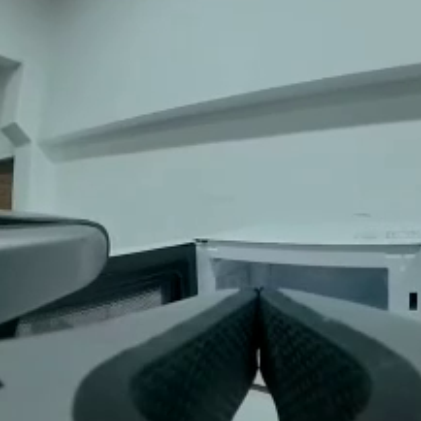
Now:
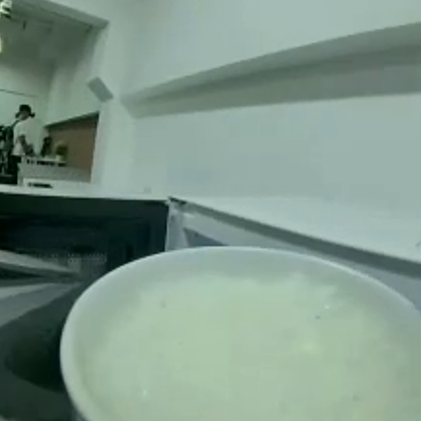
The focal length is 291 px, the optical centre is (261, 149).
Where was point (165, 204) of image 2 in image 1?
[194, 244]
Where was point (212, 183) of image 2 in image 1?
[148, 220]
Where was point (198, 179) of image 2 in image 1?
[133, 218]
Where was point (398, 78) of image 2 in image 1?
[306, 119]
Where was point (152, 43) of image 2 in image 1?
[71, 87]
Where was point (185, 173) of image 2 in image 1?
[121, 212]
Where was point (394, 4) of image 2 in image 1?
[302, 64]
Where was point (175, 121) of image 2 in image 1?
[101, 164]
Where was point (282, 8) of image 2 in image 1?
[206, 62]
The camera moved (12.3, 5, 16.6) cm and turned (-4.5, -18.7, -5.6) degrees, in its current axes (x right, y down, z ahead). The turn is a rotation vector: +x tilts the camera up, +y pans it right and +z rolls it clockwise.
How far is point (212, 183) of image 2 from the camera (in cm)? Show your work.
Same point in image 1: (148, 220)
Lens distortion: too large to triangulate
Depth by eye ≈ 139.4 cm
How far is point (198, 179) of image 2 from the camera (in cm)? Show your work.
Same point in image 1: (133, 218)
Lens distortion: too large to triangulate
Depth by eye ≈ 147.2 cm
